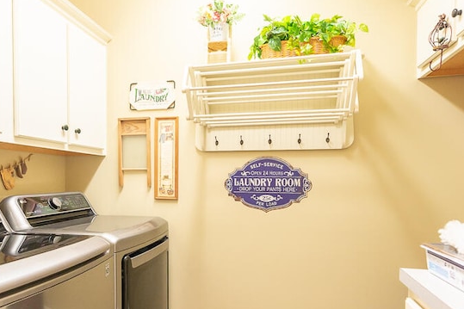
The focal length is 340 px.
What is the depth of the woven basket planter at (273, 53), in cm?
183.1
